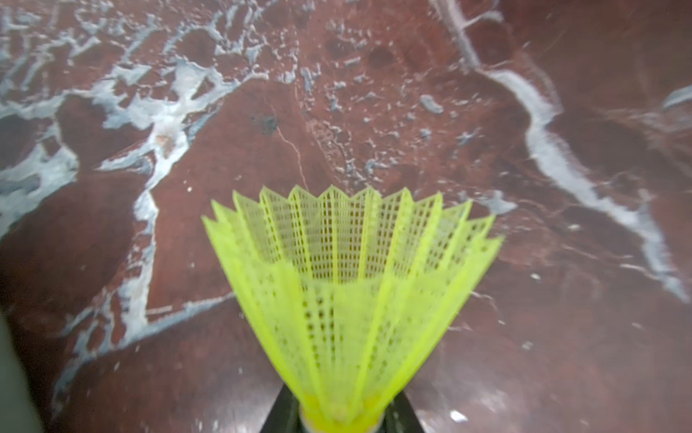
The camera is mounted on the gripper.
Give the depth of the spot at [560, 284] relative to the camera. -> Approx. 116 millimeters.
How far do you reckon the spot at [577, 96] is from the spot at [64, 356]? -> Approx. 232 millimeters.
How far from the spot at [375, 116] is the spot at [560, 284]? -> Approx. 97 millimeters.
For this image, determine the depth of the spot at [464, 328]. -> Approx. 114 millimeters.
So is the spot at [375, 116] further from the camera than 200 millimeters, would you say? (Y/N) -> N.
